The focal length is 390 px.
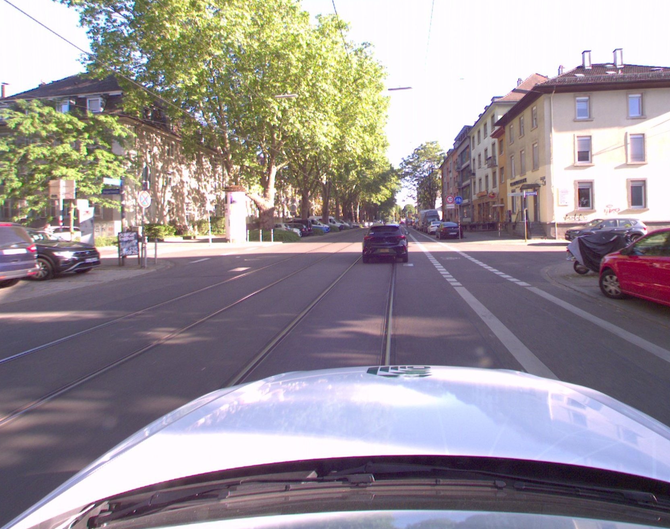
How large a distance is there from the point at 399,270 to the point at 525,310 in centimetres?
580

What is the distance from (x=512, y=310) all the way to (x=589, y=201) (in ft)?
73.1

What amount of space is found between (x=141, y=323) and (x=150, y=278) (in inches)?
260

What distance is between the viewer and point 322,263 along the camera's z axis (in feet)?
49.3

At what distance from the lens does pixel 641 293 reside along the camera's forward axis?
6010 millimetres

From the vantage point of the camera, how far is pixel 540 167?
2433 cm

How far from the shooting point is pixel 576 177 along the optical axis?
2296cm

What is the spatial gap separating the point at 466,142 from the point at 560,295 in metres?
52.5

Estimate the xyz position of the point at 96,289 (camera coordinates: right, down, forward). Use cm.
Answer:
(-608, 55, 1141)

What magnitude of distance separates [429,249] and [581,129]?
1376 centimetres

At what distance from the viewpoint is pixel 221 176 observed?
170ft

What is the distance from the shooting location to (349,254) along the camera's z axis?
59.5ft

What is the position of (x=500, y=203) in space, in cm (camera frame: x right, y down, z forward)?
(1705, -608, 3747)

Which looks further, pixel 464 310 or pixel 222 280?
pixel 222 280

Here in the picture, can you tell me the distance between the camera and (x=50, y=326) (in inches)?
277

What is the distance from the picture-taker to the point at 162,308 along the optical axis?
8.04 metres

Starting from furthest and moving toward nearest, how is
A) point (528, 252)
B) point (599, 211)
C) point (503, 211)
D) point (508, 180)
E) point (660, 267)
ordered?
point (503, 211), point (508, 180), point (599, 211), point (528, 252), point (660, 267)

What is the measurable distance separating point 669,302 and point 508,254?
36.6ft

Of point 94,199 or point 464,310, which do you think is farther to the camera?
point 94,199

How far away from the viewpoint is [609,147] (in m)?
22.2

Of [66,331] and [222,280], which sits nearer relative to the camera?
[66,331]

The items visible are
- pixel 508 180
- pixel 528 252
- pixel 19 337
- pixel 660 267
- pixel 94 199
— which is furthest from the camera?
pixel 508 180

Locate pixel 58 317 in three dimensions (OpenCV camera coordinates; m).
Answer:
(-4.67, 0.83, 7.69)
